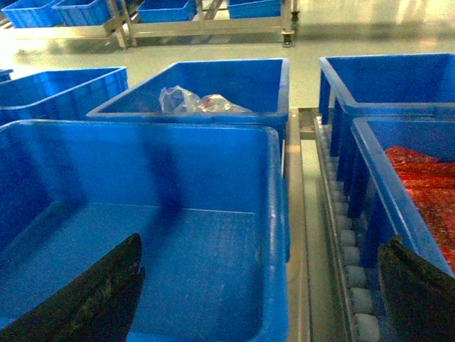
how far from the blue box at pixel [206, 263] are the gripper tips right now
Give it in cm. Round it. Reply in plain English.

32 cm in a straight line.

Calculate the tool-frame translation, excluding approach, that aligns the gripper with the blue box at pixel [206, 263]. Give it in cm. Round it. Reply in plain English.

Move 5 cm to the left and 24 cm down.

